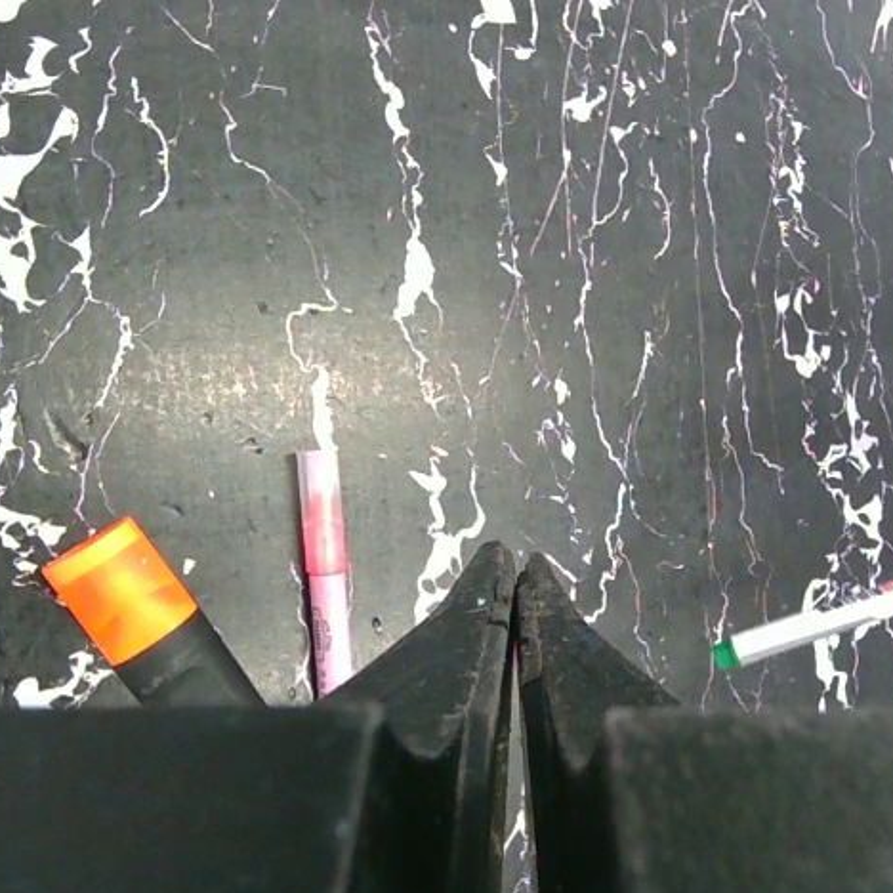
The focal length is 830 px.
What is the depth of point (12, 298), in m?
0.225
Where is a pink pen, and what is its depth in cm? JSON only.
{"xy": [317, 462], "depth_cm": 26.1}
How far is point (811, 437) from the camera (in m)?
0.376
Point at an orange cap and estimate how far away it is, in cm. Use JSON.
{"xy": [115, 582], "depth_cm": 22.2}
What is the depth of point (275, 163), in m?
0.259
